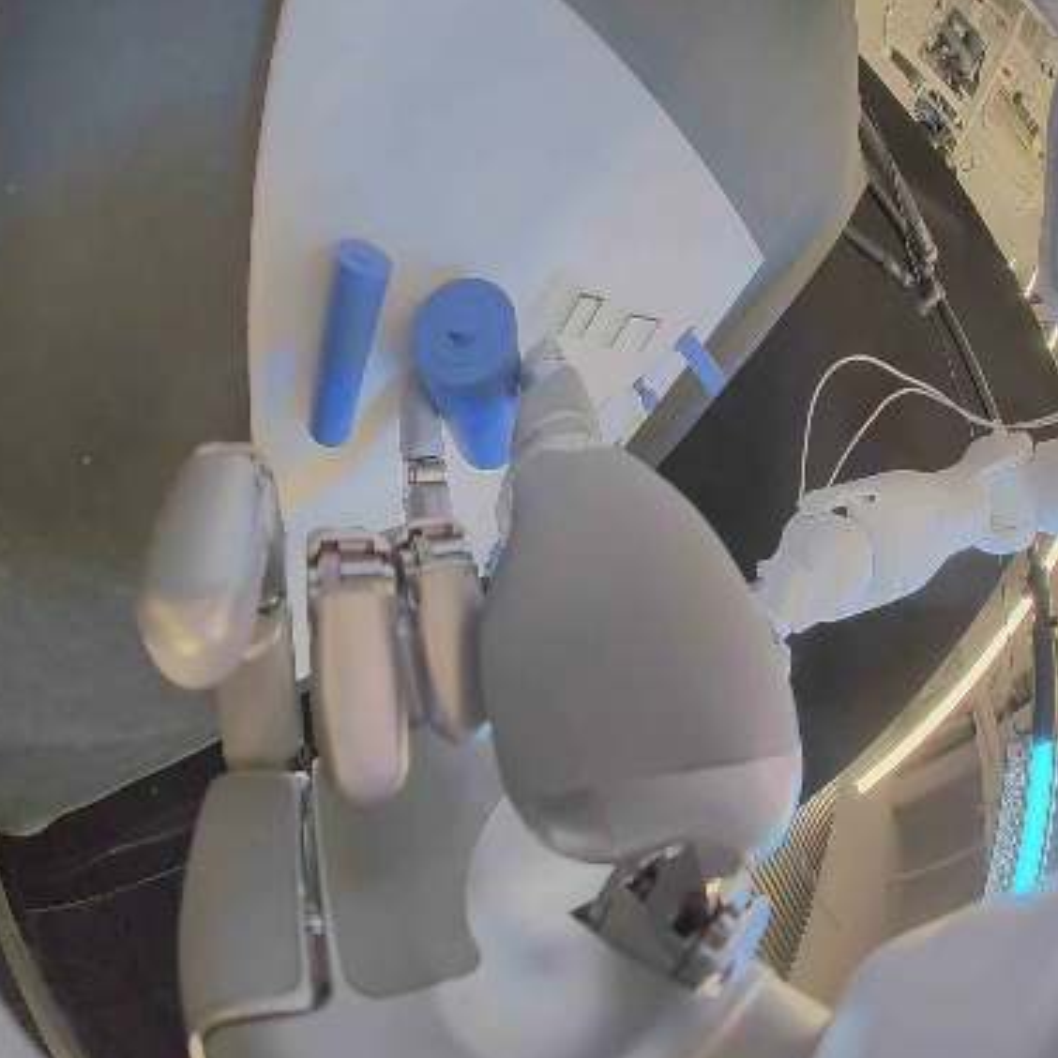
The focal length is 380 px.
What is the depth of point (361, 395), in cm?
12.2
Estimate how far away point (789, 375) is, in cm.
60.6
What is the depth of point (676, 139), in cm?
11.8
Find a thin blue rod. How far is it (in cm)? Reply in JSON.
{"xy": [347, 339], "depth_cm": 8.5}
